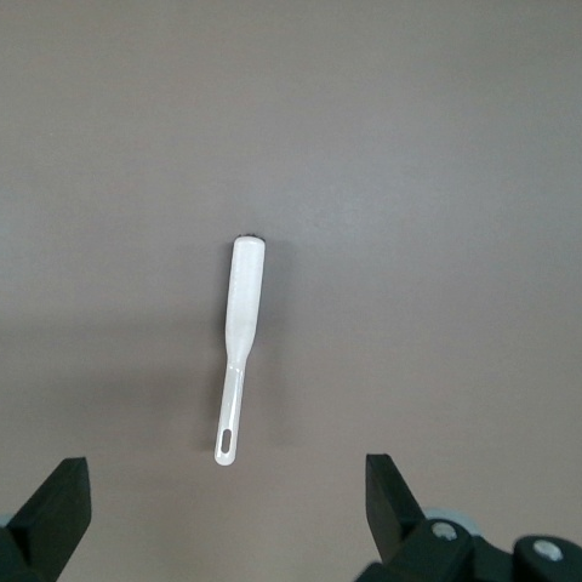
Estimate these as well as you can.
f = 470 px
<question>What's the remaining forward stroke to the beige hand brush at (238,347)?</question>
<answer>16.2 in</answer>
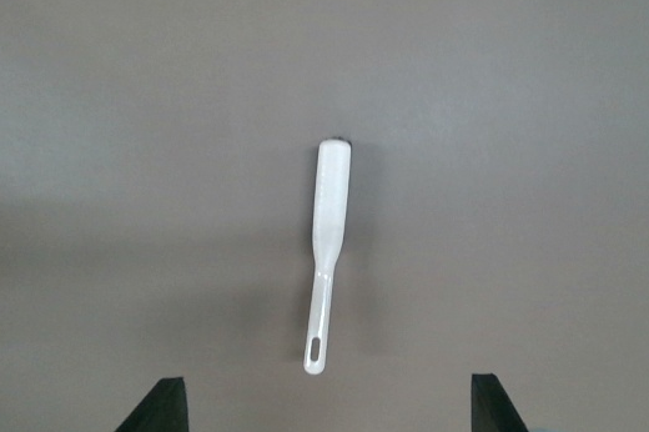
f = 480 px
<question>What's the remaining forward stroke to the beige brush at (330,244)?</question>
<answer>16.4 in</answer>
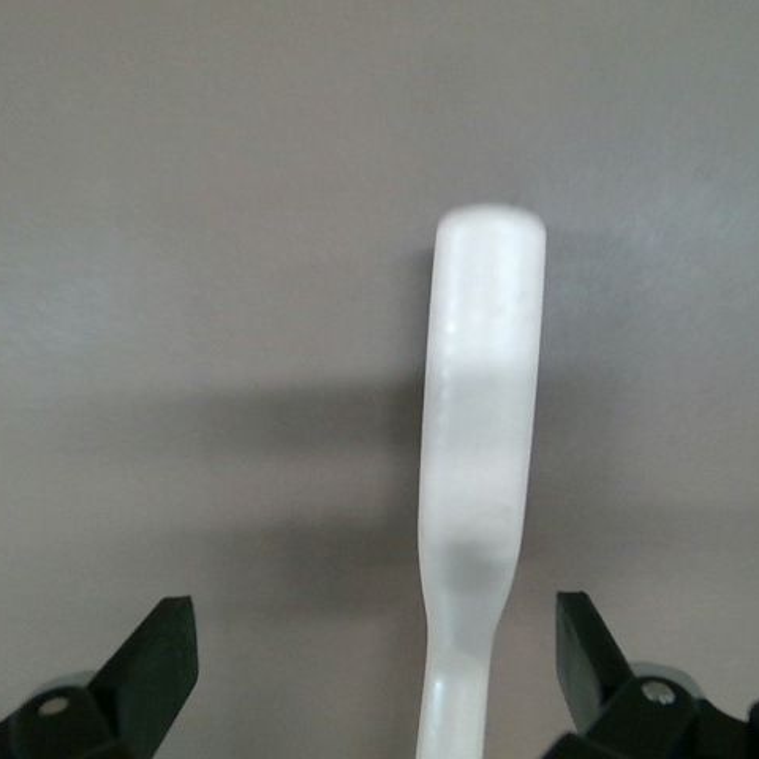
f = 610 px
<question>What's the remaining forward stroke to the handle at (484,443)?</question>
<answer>1.3 in</answer>
